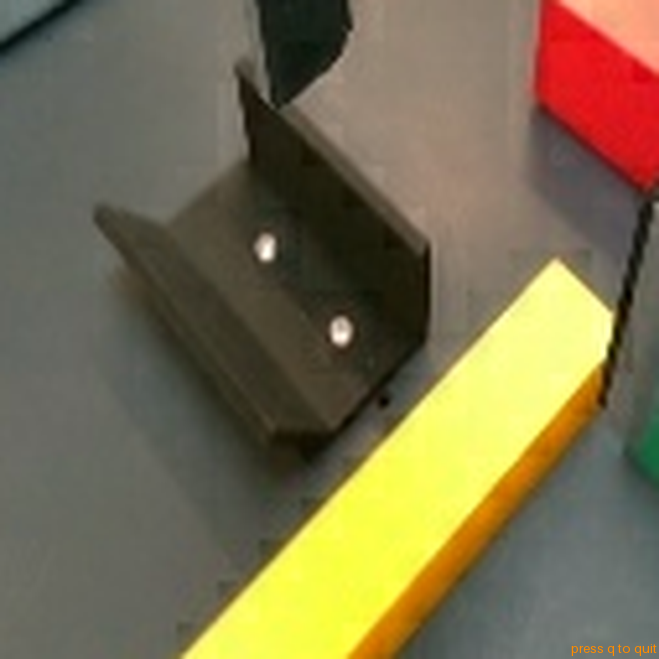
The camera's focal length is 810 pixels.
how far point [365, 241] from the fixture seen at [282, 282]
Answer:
Roughly 1.8 in
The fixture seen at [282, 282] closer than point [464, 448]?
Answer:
No
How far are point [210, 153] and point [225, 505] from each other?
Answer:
Roughly 6.0 in
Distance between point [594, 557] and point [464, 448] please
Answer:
Roughly 2.6 in
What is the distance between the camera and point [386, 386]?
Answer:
Roughly 13.8 in
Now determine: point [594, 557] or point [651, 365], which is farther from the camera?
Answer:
Point [594, 557]
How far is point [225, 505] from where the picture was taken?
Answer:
Roughly 13.1 in
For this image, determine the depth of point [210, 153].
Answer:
Roughly 16.6 in
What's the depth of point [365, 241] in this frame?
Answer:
Roughly 13.7 in
